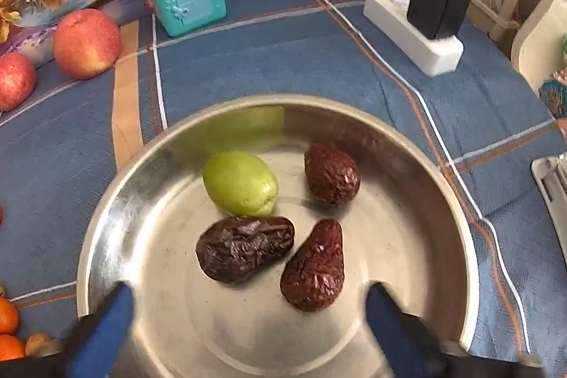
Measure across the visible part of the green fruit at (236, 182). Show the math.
Actual span ≈ 4.5 cm
Edges: (203, 181), (277, 185)
Apparent span = √((277 - 203)² + (185 - 181)²) = 74 px
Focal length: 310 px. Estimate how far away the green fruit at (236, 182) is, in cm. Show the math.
Distance = focal length · actual span / apparent span = 310 · 4.5 / 74 = 18.9 cm
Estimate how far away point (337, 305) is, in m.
0.166
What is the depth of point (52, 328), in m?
0.177
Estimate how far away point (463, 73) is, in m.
0.221
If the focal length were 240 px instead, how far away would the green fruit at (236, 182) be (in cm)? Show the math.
Distance = focal length · actual span / apparent span = 240 · 4.5 / 74 = 14.6 cm
